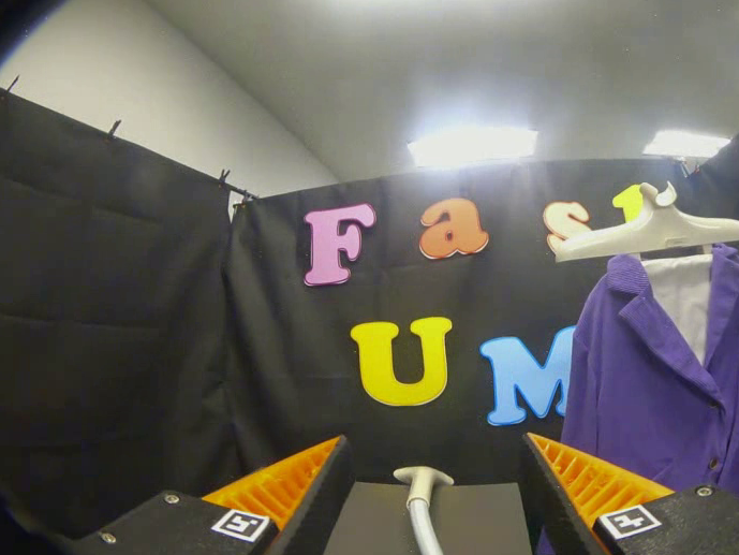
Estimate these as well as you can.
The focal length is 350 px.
Query: How far is point 594,149 from where the picture was taken?
Result: Around 107.6 in
Query: I want to know how far point 493,198 is from the purple jacket at 671,378.
Result: Around 37.5 in
Query: From the camera, how far is the purple jacket at 671,378?
Result: Around 13.3 in
Query: What's the z-distance of point 144,198 from the camera?
Result: Around 35.6 in
Query: Estimate depth: point 227,419.
Result: Around 40.2 in
